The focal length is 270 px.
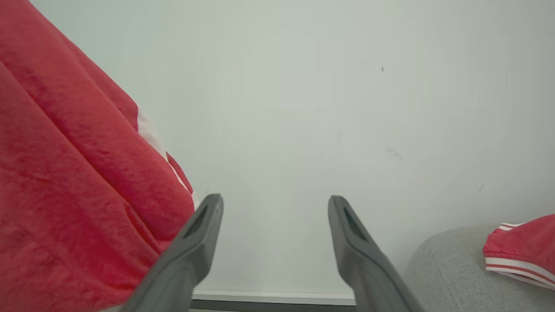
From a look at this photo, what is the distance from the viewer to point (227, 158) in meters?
0.623

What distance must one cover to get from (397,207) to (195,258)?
57.2 centimetres

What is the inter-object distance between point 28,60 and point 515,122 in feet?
2.170

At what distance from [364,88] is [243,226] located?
421 mm

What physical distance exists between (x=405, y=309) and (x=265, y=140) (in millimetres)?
540

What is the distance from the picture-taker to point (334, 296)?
2.168ft

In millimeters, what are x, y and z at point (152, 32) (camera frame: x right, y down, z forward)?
(-261, -255, 582)

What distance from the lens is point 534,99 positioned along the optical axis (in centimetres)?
46.1

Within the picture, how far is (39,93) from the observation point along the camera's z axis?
166mm

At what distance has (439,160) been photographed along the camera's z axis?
1.722 feet

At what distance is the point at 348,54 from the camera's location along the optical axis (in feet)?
1.683

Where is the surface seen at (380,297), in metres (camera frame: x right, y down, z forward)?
(0.026, 0.036, 0.064)

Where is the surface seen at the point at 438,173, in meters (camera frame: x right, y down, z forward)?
(0.323, 0.034, 0.531)

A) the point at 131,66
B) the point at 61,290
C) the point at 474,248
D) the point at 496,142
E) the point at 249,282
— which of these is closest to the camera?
the point at 61,290

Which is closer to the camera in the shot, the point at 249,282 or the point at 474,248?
the point at 474,248

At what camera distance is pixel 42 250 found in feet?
0.539

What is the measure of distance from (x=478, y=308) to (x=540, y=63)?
1.402 feet

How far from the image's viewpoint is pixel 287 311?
0.707 m

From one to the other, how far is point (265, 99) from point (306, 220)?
29.0cm

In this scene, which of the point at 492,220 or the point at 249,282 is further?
the point at 249,282

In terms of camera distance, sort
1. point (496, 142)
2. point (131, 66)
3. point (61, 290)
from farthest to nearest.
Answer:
1. point (131, 66)
2. point (496, 142)
3. point (61, 290)

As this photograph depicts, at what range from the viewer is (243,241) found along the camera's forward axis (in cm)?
68.0

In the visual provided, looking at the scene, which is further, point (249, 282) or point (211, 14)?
point (249, 282)
